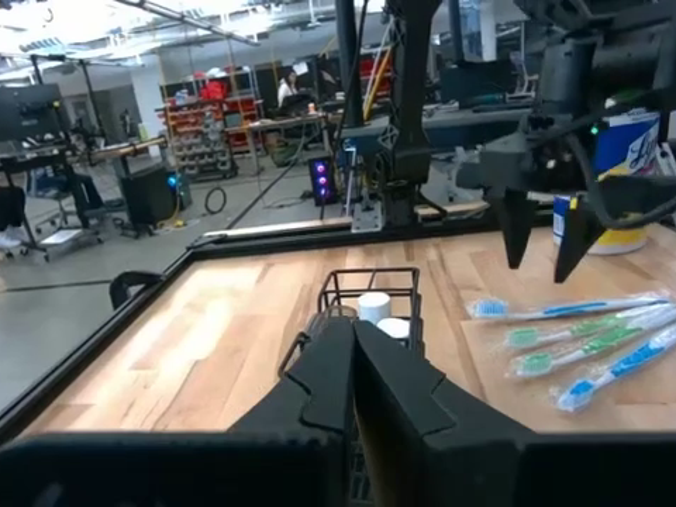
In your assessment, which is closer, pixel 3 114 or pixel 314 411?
pixel 314 411

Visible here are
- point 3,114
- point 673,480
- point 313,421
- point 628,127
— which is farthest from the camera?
point 3,114

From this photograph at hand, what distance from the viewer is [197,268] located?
700mm

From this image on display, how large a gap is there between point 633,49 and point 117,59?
5.02 meters

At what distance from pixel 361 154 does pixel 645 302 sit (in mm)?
425

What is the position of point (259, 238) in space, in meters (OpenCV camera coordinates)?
(-0.135, -0.025, 0.773)

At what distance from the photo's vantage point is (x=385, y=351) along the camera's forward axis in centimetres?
8.6

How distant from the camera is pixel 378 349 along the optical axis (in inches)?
3.44

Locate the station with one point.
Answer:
[369,293]

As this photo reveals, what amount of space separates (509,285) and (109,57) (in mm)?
4939

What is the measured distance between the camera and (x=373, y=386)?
82 mm

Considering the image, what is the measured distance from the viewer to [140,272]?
629 mm

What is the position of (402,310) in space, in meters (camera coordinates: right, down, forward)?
(0.067, 0.061, 0.493)

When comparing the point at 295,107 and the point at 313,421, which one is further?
the point at 295,107

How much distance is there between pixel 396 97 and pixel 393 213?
178 millimetres

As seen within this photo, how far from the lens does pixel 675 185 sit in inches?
14.72

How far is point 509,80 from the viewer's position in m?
1.22

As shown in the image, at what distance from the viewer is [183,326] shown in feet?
1.73
